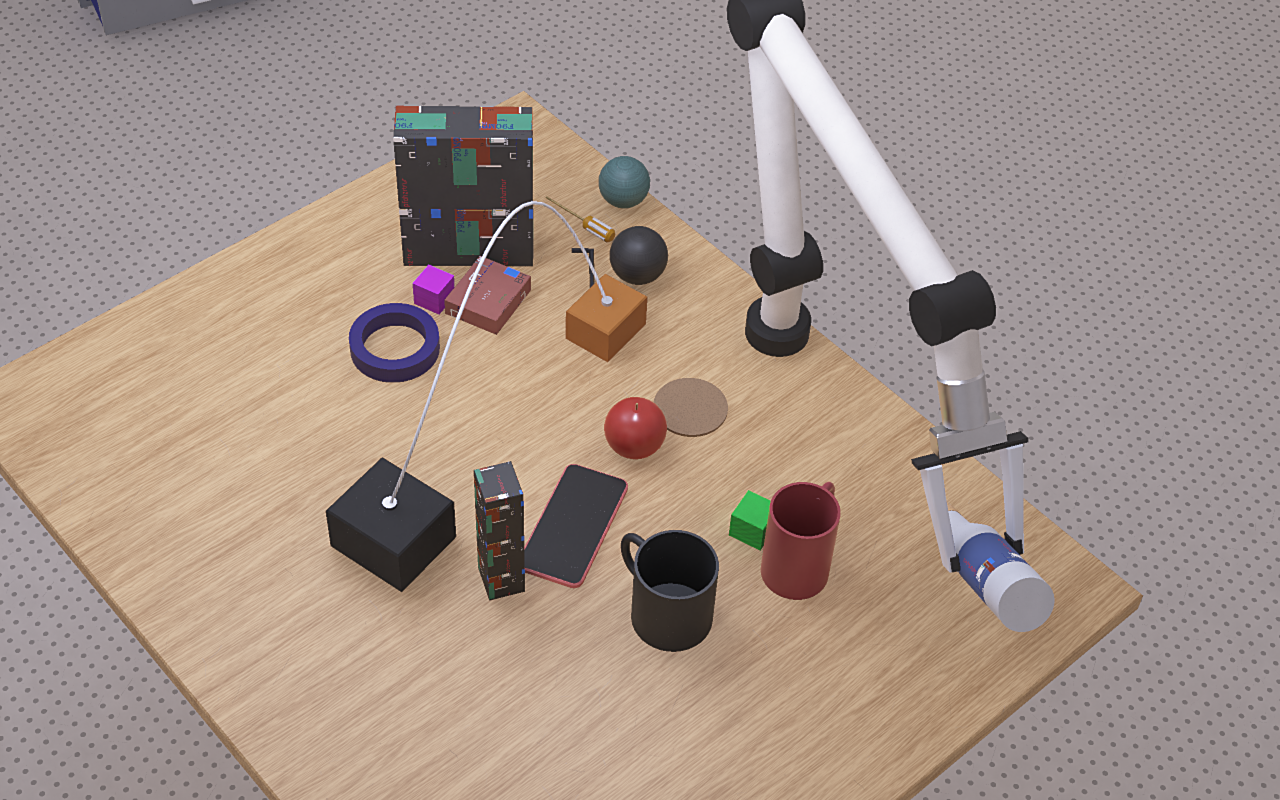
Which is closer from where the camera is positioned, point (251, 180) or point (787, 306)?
point (787, 306)

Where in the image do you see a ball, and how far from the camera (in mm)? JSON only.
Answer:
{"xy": [624, 182], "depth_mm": 2413}

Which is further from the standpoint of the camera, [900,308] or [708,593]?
[900,308]

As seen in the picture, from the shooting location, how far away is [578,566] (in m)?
2.086

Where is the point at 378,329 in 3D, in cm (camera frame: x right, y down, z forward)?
(-31.6, -8.5, 231.0)

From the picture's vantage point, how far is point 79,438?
86.04 inches

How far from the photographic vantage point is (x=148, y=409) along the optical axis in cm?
221.7

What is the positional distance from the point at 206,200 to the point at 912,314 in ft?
6.325

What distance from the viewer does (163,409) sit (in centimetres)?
221.8

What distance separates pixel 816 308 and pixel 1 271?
1.441m

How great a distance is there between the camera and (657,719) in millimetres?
1975

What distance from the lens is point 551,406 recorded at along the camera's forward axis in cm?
224.3

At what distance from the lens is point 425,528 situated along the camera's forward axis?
80.24 inches

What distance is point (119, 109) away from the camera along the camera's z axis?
3662 millimetres

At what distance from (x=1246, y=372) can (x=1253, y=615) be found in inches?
20.39

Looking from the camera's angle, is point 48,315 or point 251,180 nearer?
point 48,315

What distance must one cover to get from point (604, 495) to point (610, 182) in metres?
0.466

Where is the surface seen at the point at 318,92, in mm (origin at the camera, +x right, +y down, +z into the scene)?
(-624, -597, 3716)
